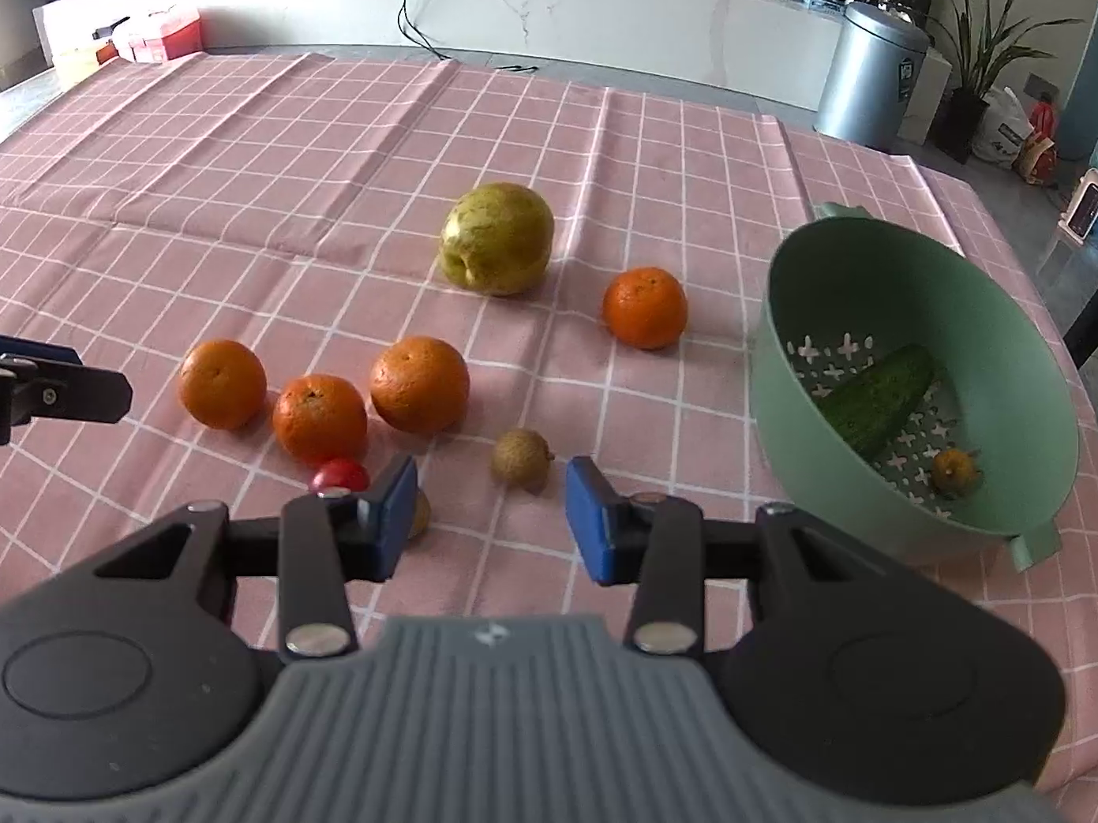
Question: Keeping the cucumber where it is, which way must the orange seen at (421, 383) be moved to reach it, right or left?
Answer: Right

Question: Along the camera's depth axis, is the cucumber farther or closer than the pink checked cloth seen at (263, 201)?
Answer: Closer

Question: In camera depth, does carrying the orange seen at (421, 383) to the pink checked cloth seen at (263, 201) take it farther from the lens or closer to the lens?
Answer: Farther

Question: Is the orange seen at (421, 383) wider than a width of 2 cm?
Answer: Yes

